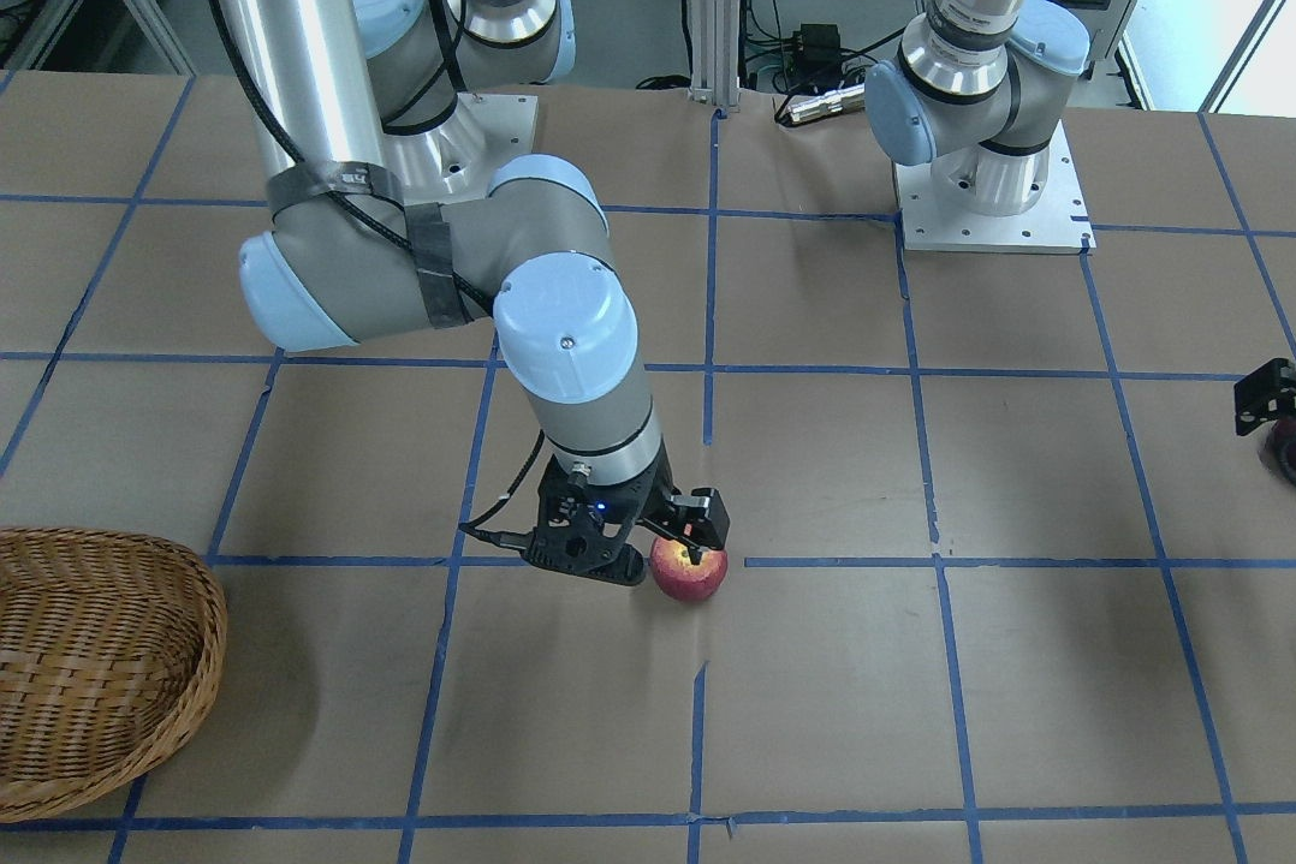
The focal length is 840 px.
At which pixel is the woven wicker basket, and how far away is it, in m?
(112, 642), 0.768 m
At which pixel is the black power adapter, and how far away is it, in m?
(819, 52), 2.229 m
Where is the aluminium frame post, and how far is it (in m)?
(714, 22), 1.086 m
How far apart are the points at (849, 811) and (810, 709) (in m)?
0.094
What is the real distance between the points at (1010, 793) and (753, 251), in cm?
67.8
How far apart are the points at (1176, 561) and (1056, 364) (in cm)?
26.2
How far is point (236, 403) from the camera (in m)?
0.917
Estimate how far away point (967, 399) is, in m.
0.965
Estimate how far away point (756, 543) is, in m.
0.866
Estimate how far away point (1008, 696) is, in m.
0.800
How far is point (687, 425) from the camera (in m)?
0.934
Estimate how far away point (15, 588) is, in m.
0.781
